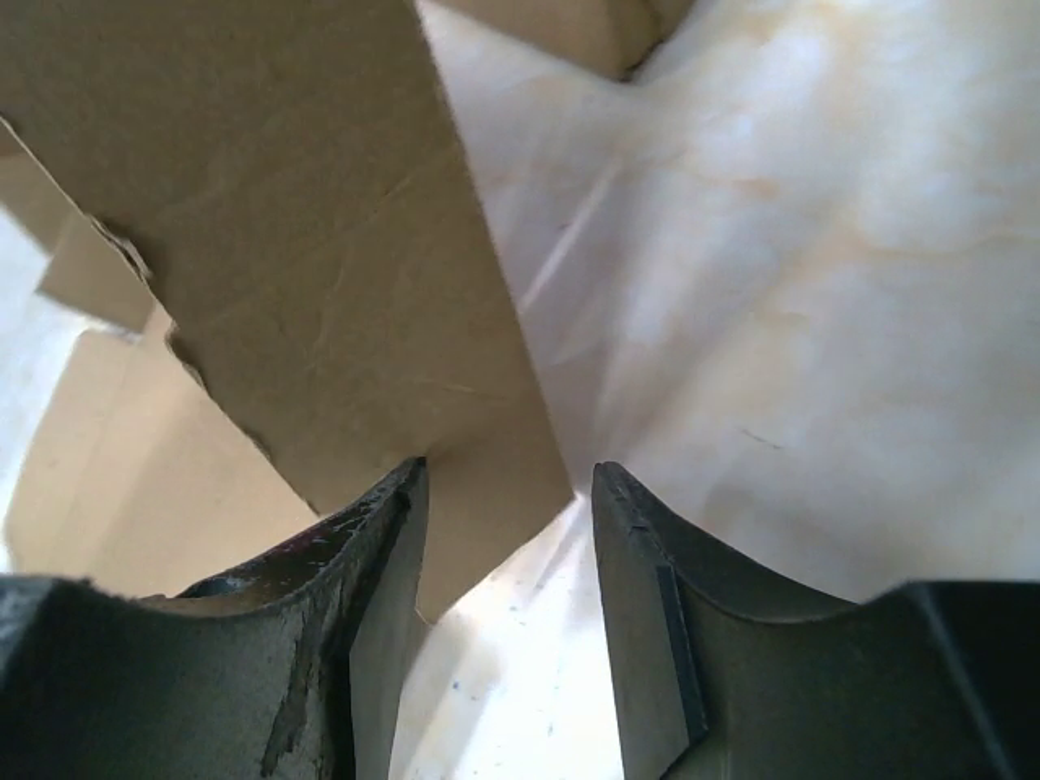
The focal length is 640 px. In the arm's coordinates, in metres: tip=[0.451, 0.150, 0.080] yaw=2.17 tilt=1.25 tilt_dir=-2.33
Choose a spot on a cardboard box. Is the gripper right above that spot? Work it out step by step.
Cardboard box: at (262, 153)
Going straight down, the gripper lands at: (609, 512)
Gap right in the picture ≈ 0.001 m
Gap up in the picture ≈ 0.040 m
Picture right, in the arm's axes = (cos(yaw), sin(yaw)) = (cos(2.17), sin(2.17)) = (-0.564, 0.826)
Picture up, in the arm's axes = (-sin(yaw), cos(yaw)) = (-0.826, -0.564)
Move = gap right × picture right + gap up × picture up = 0.001 × (-0.564, 0.826) + 0.040 × (-0.826, -0.564) = (-0.034, -0.022) m
Target = tip + move = (0.451, 0.150) + (-0.034, -0.022) = (0.417, 0.128) m
Length of the move = √((-0.034)² + (-0.022)²) = 0.040 m
Lined up (within 0.02 m)? 0.040 ≥ 0.02, so no
